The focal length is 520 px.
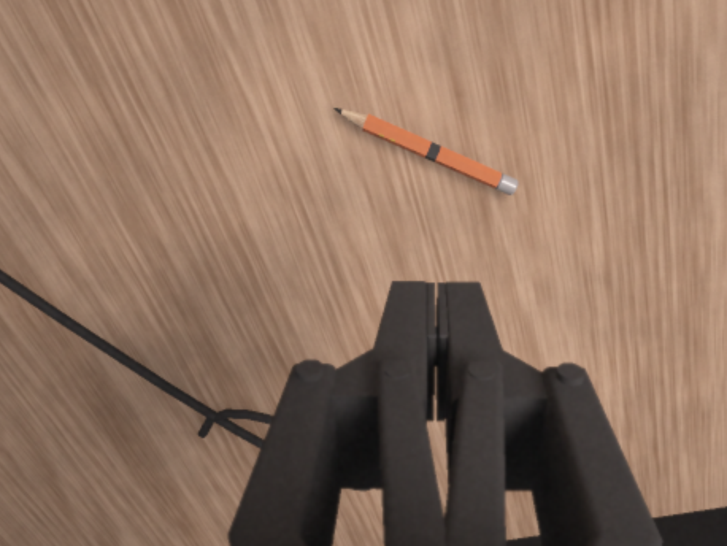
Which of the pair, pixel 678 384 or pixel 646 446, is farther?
pixel 646 446

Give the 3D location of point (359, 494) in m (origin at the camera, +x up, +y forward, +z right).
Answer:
(-0.176, 0.407, -0.003)

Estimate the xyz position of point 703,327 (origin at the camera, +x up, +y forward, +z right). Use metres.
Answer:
(-0.035, 0.310, 0.218)

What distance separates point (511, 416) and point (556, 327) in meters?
0.257

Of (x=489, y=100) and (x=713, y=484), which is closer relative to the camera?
(x=489, y=100)

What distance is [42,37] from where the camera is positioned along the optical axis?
11.32 inches

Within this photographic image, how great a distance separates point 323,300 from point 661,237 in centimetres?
20.9

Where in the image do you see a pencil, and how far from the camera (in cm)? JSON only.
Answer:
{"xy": [432, 151], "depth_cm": 27.7}

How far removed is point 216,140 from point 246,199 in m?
0.035

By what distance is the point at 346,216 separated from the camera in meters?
0.308

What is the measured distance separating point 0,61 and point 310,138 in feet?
0.532

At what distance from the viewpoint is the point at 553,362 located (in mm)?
334

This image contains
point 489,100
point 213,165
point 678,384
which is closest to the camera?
point 489,100

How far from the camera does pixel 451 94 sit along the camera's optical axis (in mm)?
271

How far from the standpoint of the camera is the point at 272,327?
348mm

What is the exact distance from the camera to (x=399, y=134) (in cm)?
27.5

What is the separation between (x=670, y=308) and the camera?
0.307 m

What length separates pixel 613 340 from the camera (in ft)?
1.055
